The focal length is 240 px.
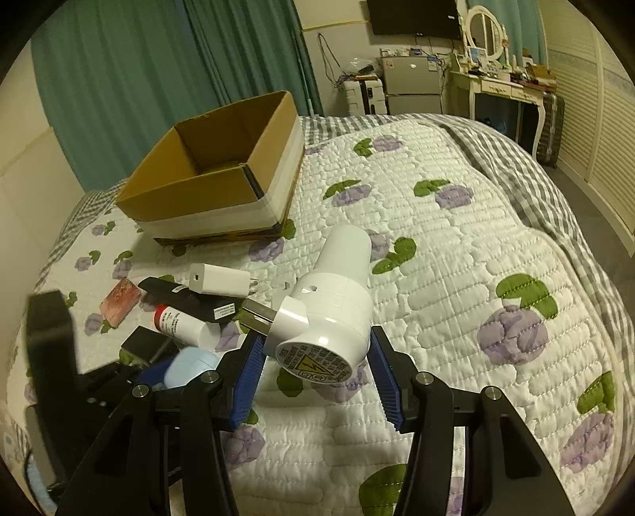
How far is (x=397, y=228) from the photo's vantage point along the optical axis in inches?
8.56

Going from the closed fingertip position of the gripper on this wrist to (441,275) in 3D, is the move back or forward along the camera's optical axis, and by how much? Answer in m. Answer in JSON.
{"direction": "forward", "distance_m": 0.037}

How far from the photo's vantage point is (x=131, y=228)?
0.38 meters

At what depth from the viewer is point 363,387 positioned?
0.15 meters

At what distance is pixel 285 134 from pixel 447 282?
0.24 metres

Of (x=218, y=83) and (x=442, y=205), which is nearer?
(x=442, y=205)

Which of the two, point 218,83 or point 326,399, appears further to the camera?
point 218,83

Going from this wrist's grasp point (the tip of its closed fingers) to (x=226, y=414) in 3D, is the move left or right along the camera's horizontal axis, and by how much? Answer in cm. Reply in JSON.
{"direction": "left", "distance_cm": 2.8}

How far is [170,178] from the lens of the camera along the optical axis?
328mm

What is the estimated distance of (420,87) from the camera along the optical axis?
124.8 cm

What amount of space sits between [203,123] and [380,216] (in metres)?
0.31

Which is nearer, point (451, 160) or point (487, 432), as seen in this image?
point (487, 432)

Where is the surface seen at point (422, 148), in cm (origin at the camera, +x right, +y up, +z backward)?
(14.7, 16.4, -29.1)

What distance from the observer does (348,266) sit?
5.27 inches

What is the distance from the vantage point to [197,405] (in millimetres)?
59

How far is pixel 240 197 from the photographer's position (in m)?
0.22

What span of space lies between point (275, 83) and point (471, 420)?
7.673 feet

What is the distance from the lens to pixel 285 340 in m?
0.10

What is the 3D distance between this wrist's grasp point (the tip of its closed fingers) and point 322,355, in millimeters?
36

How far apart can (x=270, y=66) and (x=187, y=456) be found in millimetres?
2334

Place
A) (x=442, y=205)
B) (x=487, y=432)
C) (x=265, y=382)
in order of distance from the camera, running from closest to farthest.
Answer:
(x=487, y=432)
(x=265, y=382)
(x=442, y=205)

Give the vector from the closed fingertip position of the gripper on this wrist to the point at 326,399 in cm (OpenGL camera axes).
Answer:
(0.5, -5.5, -2.2)

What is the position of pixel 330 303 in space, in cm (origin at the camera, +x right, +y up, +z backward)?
(0.6, -1.6, -10.4)

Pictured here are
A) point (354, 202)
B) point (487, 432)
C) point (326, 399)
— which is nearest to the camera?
point (487, 432)

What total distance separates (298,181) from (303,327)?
279 millimetres

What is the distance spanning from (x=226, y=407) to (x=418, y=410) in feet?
0.20

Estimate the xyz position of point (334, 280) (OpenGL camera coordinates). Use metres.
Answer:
(0.008, -0.007, -0.115)
